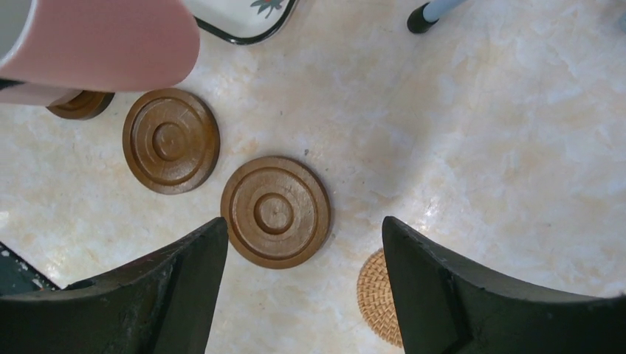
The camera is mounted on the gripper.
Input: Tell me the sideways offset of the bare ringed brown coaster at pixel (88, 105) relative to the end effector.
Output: 24.0 cm left
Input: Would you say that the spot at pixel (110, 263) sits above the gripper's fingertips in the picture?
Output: no
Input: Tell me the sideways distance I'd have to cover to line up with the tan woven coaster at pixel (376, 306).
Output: 6.3 cm right
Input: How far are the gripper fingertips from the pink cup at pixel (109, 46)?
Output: ~12.5 cm
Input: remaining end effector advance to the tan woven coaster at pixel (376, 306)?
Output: ~2.0 cm
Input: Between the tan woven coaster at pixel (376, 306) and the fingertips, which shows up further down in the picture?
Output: the tan woven coaster at pixel (376, 306)
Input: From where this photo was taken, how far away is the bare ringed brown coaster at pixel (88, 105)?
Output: ~34.3 cm
